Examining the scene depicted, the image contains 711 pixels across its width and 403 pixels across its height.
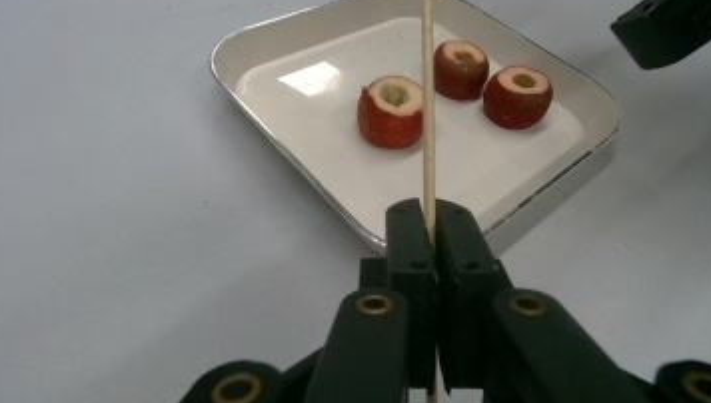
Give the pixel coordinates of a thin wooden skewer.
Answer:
(428,92)

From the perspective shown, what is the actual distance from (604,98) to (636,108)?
0.043 metres

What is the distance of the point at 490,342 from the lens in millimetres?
70

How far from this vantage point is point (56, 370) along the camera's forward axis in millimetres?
127

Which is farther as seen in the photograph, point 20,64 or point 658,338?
point 20,64

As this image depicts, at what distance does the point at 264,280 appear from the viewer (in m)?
0.149

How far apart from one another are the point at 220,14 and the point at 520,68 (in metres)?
0.168

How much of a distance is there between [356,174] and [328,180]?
0.039 ft

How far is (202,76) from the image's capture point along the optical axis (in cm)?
21.6

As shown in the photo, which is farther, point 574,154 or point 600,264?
point 574,154

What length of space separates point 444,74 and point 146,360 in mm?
169

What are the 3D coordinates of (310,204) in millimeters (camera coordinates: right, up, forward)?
(-17, -1, 171)

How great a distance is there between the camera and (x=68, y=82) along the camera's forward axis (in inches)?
8.11

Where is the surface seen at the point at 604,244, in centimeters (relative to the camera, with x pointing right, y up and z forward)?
(10.1, -1.7, 16.9)

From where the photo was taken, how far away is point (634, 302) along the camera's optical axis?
0.153 m

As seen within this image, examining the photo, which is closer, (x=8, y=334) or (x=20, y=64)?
(x=8, y=334)

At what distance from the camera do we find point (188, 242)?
6.17 inches

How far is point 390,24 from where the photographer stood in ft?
0.839
